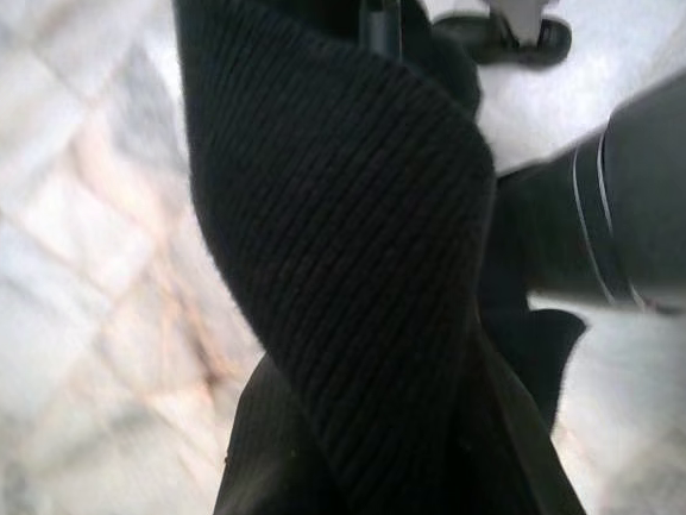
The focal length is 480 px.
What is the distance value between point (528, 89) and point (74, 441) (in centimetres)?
98.5

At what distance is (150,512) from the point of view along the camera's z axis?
880 millimetres

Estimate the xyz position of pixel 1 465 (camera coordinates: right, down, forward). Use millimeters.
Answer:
(-672, 409, 920)

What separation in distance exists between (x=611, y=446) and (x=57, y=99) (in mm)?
1054

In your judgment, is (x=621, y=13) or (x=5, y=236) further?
(x=5, y=236)

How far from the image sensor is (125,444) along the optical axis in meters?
0.873

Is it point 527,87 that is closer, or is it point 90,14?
point 527,87

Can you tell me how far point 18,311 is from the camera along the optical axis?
0.887 m

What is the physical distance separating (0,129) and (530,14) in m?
0.901

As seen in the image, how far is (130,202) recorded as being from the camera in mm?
825

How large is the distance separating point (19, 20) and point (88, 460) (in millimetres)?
816

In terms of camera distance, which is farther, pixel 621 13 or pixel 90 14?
pixel 90 14

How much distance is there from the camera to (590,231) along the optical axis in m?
0.198

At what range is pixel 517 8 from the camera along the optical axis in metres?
0.504

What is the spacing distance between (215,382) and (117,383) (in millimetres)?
197

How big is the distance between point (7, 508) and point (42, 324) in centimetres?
38.8

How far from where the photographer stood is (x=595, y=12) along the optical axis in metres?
0.641

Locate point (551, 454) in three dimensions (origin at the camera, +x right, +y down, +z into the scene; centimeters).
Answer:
(3.3, 3.1, 7.6)

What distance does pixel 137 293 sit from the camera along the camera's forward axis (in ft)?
2.751

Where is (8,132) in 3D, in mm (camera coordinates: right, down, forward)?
(-614, -230, 860)

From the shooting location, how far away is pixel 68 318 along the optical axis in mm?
869
